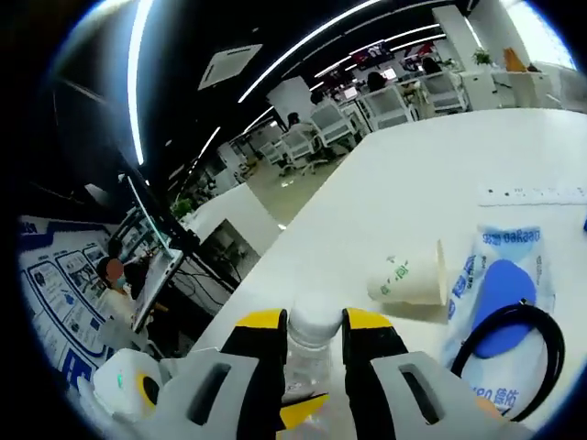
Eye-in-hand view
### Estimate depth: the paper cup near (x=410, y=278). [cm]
16.4 centimeters.

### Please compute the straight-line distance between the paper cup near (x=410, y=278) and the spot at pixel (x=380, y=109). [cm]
249.9 centimeters.

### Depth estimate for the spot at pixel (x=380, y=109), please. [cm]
203.7 centimeters.

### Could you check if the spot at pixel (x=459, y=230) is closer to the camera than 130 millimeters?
No.

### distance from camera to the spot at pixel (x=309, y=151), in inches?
136.1 inches.

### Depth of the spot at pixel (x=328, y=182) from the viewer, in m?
0.620 meters.

